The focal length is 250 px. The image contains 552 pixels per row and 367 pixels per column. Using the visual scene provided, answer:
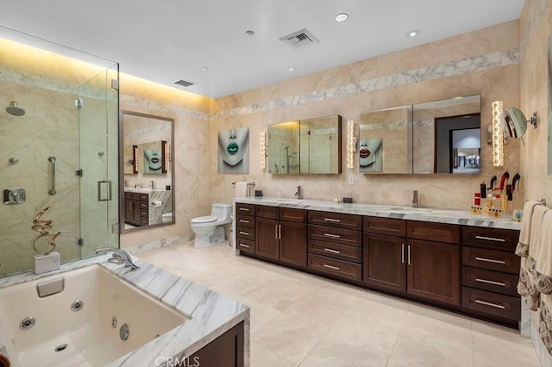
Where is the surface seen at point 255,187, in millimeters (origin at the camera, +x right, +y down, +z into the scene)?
(-380, 80, 4588)

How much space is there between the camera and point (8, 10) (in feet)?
7.75

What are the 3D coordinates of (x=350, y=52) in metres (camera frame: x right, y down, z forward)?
(0.96, -1.66, 3.20)

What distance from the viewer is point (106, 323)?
1.93 meters

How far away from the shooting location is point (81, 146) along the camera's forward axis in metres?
2.81

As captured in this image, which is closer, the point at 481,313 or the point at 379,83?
the point at 481,313

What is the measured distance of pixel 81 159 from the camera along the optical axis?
2802 mm

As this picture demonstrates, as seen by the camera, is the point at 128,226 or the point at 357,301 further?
the point at 128,226

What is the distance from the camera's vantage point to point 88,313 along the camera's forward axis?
2.02 meters

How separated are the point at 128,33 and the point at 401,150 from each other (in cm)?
342

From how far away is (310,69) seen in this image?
370cm

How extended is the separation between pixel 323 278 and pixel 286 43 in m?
2.90

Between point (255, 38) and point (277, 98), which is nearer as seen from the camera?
point (255, 38)

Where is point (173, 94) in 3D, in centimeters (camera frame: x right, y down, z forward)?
(-188, -164, 466)

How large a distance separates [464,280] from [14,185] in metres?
4.22

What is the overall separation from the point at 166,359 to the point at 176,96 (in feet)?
15.1

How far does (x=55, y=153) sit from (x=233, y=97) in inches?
119

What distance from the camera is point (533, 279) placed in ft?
4.43

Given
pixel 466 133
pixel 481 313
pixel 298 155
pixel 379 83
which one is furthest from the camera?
pixel 298 155

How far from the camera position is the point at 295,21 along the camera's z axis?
8.47 ft

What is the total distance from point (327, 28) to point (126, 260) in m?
2.93

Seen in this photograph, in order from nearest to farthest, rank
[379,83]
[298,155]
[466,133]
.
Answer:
[466,133] < [379,83] < [298,155]

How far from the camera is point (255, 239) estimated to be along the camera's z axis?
3.81m
